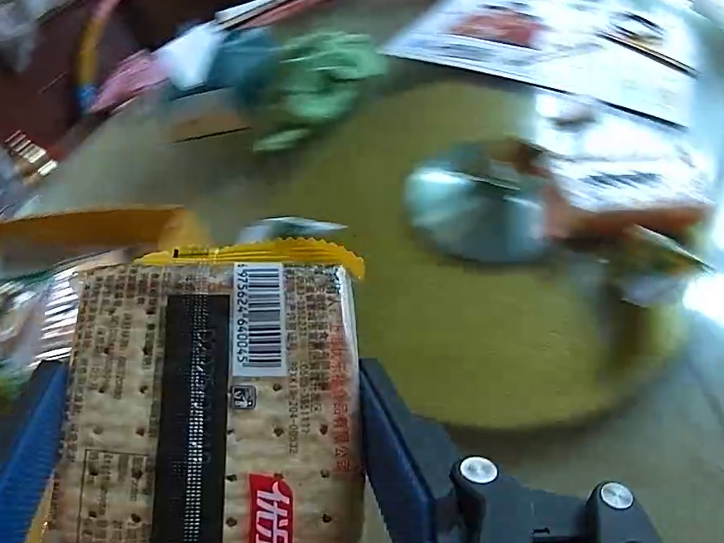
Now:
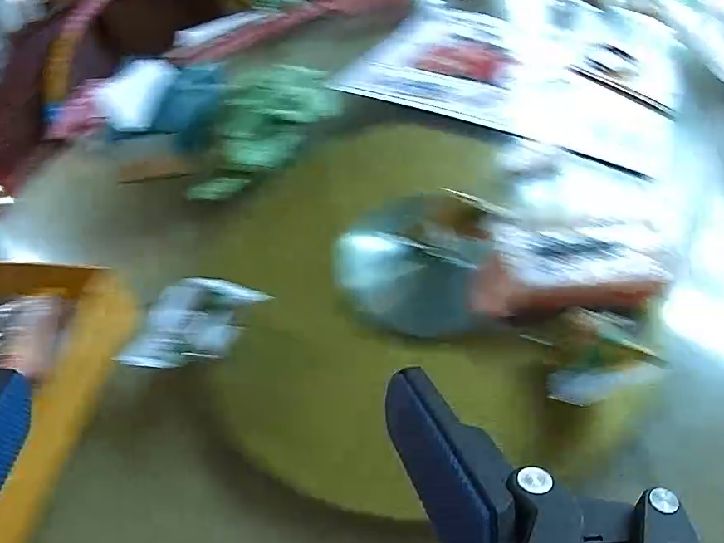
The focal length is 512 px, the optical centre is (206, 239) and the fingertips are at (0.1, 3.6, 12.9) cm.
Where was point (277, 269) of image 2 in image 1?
[347, 209]
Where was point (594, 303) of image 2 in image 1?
[647, 225]
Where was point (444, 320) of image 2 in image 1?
[509, 247]
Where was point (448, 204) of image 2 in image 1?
[505, 145]
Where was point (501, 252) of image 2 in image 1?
[558, 183]
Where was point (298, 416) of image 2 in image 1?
[386, 335]
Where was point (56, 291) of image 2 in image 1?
[130, 235]
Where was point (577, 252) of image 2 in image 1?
[626, 182]
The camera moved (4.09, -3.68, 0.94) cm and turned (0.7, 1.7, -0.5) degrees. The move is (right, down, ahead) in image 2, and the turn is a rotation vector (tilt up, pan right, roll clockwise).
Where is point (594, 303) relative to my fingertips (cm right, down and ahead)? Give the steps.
Match in image 1: (647, 225)
Lens distortion: too large to triangulate
Depth ~ 21.2 cm
Right of the camera ~ 20.6 cm
Down from the camera ~ 3.4 cm
From the fingertips = (right, down, depth) - fingertips = (20.6, 3.4, 21.2) - (0.1, 3.6, 12.9) = (20.5, -0.2, 8.3) cm
Between the fingers? no
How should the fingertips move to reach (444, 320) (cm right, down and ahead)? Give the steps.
Match in image 1: (509, 247)
Lens distortion: too large to triangulate
Depth ~ 26.4 cm
Right of the camera ~ 13.4 cm
Down from the camera ~ 4.5 cm
From the fingertips = (right, down, depth) - fingertips = (13.4, 4.5, 26.4) - (0.1, 3.6, 12.9) = (13.3, 0.9, 13.5) cm
Between the fingers? no
